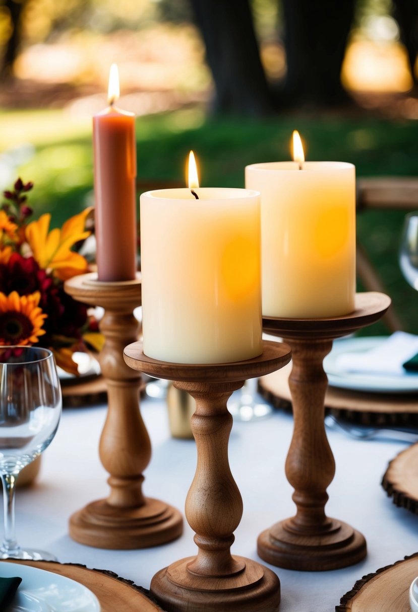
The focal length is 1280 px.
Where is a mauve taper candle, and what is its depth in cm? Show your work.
Location: (115, 189)
Opposite edges: (113, 64), (117, 279)
Span in pixels = sqrt((117 - 113)^2 + (279 - 64)^2) = 215 px
True span ≈ 18.2 cm
Depth = focal length * true span / span in pixels = 1280 * 18.2 / 215 = 108.4 cm
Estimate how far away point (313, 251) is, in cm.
101.6
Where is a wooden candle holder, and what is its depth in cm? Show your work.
Location: (121, 433)
Opposite edges: (109, 283), (128, 547)
Span in pixels = sqrt((128 - 109)^2 + (547 - 283)^2) = 265 px
True span ≈ 22.7 cm
Depth = focal length * true span / span in pixels = 1280 * 22.7 / 265 = 109.6 cm
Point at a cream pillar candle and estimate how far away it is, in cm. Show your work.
Location: (201, 275)
Opposite edges: (197, 187), (203, 362)
Span in pixels = sqrt((203 - 197)^2 + (362 - 187)^2) = 175 px
True span ≈ 12.6 cm
Depth = focal length * true span / span in pixels = 1280 * 12.6 / 175 = 92.2 cm
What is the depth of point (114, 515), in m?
1.09
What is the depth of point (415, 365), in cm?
135.9
